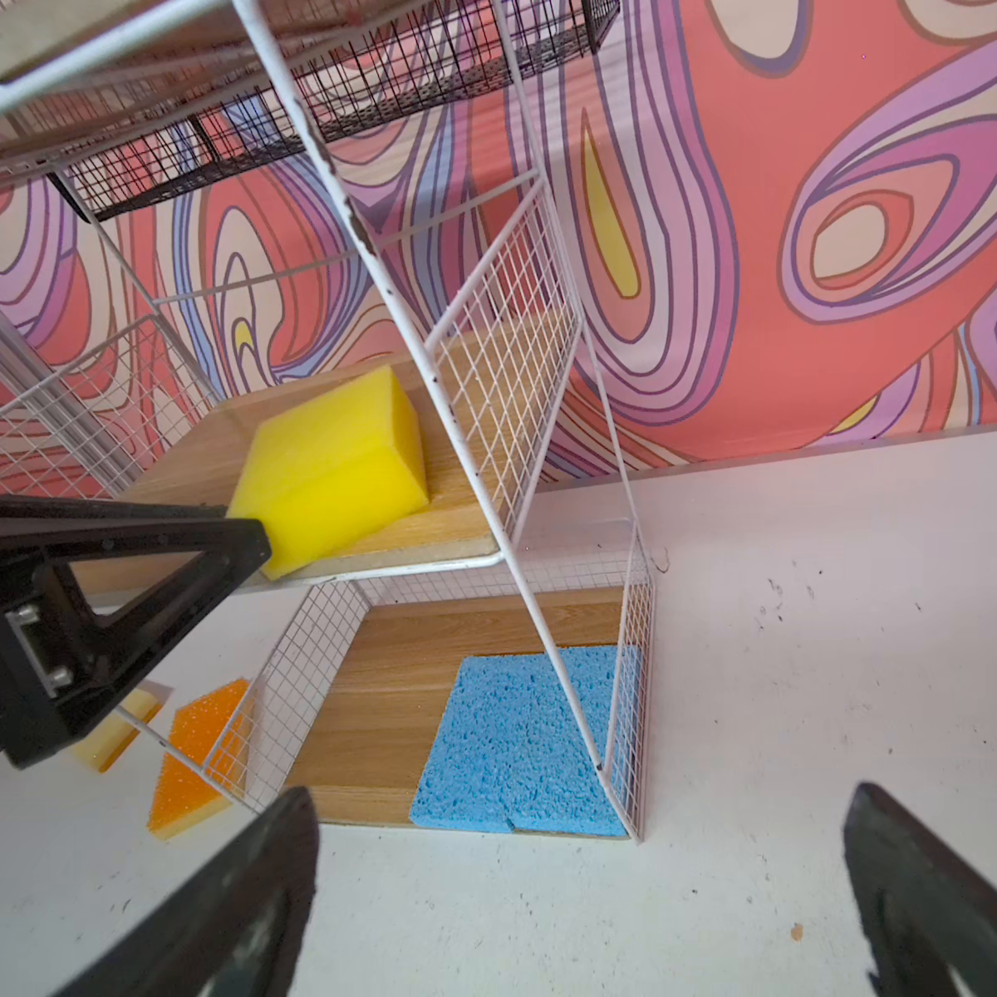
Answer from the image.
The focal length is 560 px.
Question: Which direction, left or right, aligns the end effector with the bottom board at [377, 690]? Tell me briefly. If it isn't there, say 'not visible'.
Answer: Confirmed: left.

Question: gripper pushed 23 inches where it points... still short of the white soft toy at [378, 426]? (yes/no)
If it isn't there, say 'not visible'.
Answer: not visible

